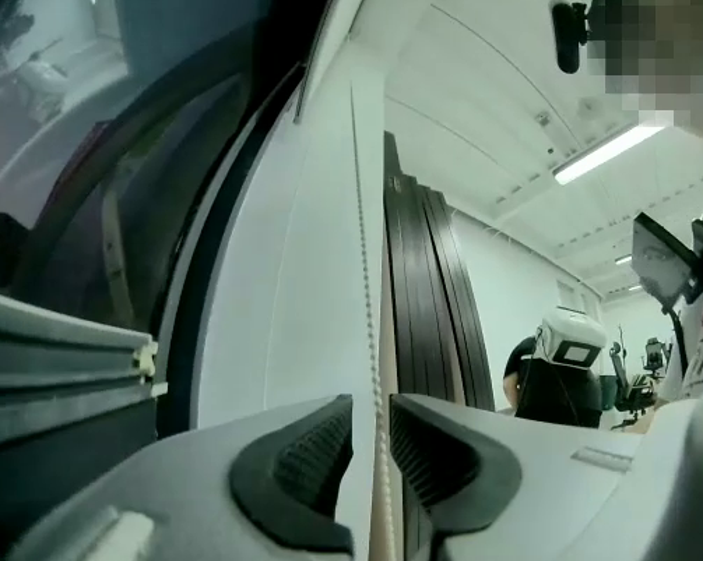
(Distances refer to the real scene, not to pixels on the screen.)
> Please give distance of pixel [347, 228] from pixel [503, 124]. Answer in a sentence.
A straight line from pixel [347, 228] to pixel [503, 124] would be 1926 millimetres long.
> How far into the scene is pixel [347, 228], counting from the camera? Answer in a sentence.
From where the picture was taken, pixel [347, 228] is about 358 millimetres away.
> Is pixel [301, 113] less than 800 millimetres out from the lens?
yes
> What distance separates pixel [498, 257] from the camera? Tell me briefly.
Pixel [498, 257] is at a depth of 2182 millimetres.
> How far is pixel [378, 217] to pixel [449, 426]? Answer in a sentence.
The actual distance between pixel [378, 217] and pixel [449, 426] is close to 375 millimetres.
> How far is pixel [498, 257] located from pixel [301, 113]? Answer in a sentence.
The vector from pixel [498, 257] to pixel [301, 113] has a length of 2562 millimetres.
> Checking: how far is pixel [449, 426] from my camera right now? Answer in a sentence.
As far as I can tell, pixel [449, 426] is 59 millimetres from the camera.
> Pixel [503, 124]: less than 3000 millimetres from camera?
yes
